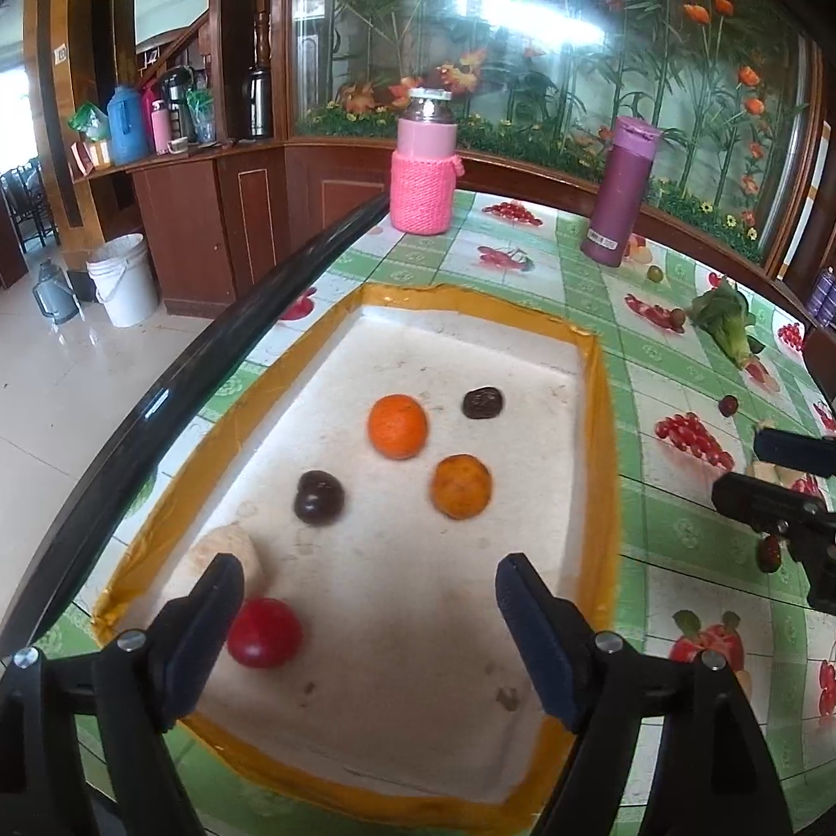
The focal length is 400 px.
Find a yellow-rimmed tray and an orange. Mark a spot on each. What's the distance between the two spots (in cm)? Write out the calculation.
Yellow-rimmed tray: at (405, 714), depth ≈ 14.1 cm
Orange: at (398, 424), depth ≈ 20.7 cm
Offset across the image ≈ 12.3 cm
Depth offset = 20.7 − 14.1 = 6.6 cm
Straight-line distance = √(offset across the image² + depth offset²) = √(12.3² + 6.6²) = 14.0 cm
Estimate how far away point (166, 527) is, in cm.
16.4
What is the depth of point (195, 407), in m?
0.240
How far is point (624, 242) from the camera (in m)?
0.406
